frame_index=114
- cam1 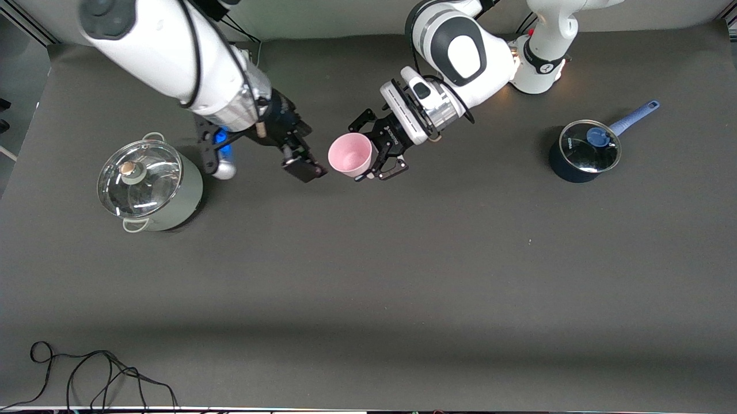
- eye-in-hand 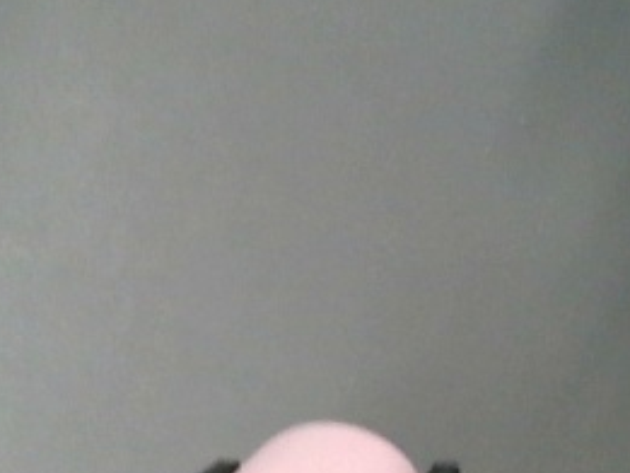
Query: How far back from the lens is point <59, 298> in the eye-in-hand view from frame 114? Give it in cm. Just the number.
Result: 63.0
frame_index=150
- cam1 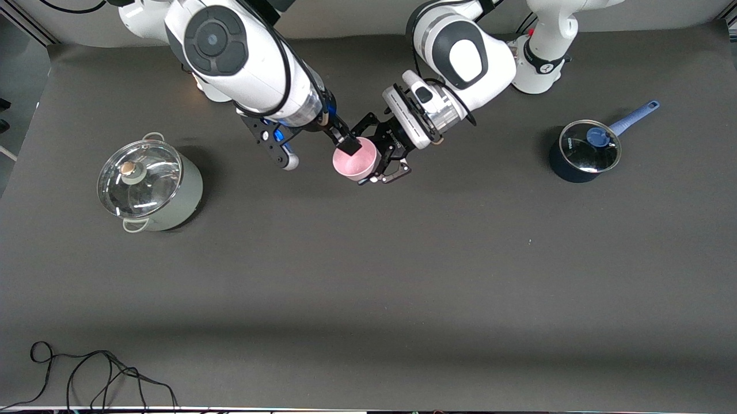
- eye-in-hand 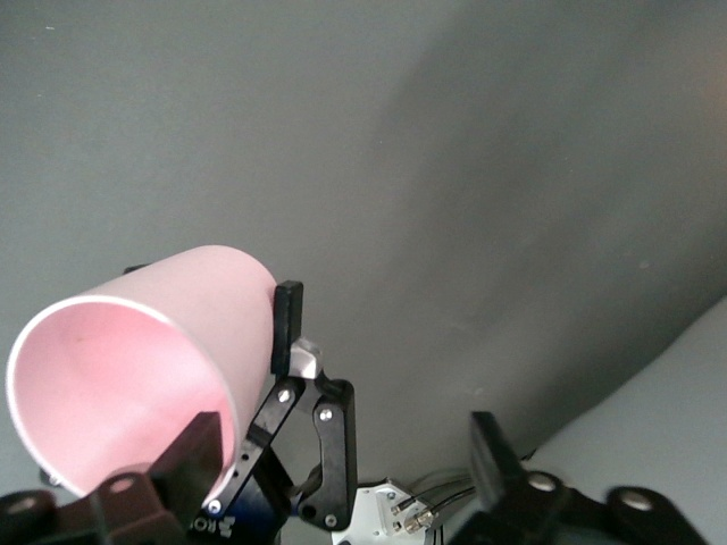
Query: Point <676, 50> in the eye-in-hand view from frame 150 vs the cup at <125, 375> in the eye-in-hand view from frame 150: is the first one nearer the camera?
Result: no
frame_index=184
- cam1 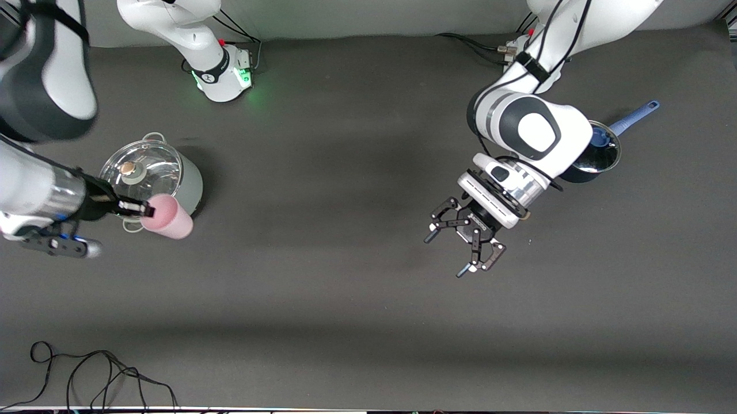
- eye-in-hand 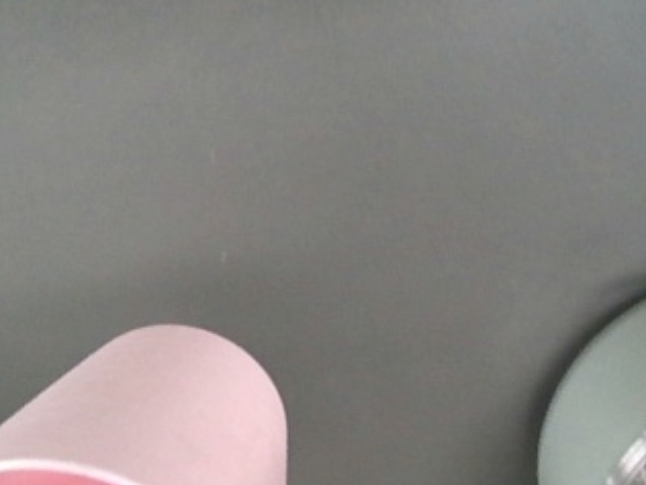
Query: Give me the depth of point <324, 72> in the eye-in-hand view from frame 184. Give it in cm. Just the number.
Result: 46.0
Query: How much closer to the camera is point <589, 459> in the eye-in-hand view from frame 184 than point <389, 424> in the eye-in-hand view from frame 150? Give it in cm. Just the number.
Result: 32.3
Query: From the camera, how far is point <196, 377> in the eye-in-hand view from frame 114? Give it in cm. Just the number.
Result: 65.2
